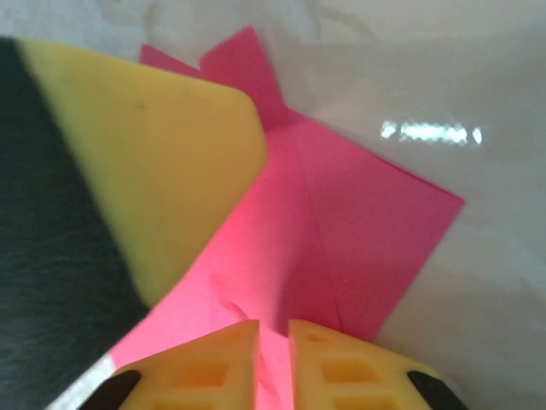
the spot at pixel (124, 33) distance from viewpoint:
103 millimetres.
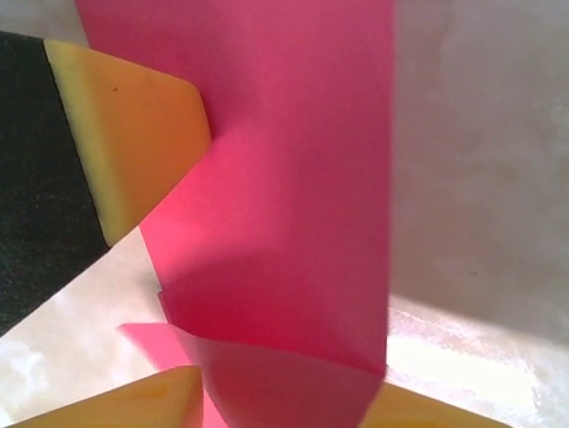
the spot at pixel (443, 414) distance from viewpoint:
73 millimetres.
